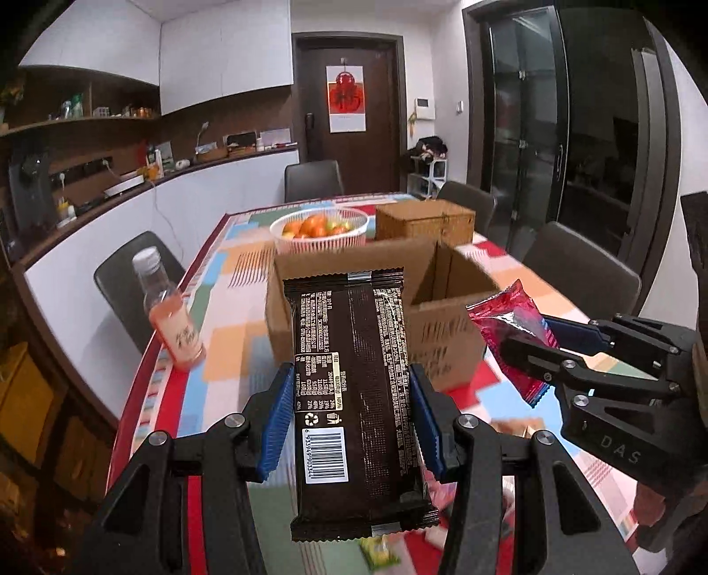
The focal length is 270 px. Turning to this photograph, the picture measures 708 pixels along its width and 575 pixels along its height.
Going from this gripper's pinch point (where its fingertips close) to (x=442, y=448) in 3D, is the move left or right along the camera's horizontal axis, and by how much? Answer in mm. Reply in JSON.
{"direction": "right", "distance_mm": 28}

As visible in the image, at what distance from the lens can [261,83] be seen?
4.462 feet

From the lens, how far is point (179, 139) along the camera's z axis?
5.262 feet

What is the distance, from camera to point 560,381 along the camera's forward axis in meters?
0.10

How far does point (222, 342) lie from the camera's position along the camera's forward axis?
42.0 centimetres

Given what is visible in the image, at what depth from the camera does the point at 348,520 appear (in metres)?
0.08

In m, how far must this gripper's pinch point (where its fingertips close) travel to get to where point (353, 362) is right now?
0.02

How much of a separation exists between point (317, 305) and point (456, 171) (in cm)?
225.3

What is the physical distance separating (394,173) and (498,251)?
200.1cm

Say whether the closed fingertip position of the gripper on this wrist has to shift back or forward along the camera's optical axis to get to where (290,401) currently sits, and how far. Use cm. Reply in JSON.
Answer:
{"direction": "back", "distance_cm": 2.6}

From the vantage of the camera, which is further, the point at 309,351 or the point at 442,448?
the point at 309,351

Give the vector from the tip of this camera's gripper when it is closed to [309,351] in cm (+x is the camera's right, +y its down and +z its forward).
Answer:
(-1.8, -1.3, -1.3)

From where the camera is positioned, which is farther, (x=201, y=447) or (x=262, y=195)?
(x=262, y=195)

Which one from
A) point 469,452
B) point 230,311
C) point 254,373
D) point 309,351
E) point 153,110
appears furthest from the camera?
point 153,110

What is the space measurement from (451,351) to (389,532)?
8.52 inches

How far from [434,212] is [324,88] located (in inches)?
80.44

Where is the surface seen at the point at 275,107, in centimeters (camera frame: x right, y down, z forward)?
(-59.7, -153.4, 169.6)

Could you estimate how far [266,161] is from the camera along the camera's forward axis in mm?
1705

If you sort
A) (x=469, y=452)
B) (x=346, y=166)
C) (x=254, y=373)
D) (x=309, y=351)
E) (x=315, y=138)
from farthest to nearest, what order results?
(x=346, y=166)
(x=315, y=138)
(x=254, y=373)
(x=309, y=351)
(x=469, y=452)

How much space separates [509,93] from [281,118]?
5.601 ft

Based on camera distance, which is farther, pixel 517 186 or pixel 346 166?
pixel 346 166

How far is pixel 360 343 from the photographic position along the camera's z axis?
118 millimetres

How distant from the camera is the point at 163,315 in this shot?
12.35 inches

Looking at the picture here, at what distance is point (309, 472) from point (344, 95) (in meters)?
2.60

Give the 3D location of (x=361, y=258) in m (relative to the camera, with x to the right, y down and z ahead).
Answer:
(0.014, -0.055, 0.349)

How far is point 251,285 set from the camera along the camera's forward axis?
0.57m

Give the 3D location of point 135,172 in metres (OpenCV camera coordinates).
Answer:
(-1.350, -0.806, 1.157)
